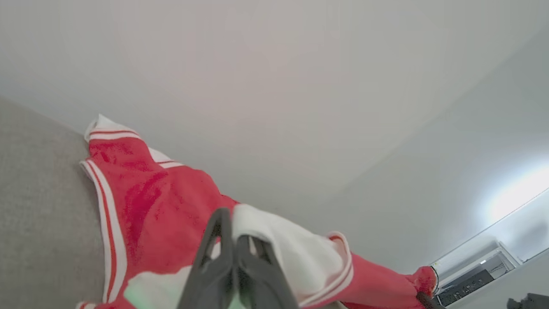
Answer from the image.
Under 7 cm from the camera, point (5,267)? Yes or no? No
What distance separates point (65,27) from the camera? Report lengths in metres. 0.360 m
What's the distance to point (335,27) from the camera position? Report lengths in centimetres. 49.4 cm
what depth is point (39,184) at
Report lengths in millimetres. 219 mm
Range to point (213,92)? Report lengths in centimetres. 48.7 cm
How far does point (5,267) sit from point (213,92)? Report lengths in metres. 0.372 m
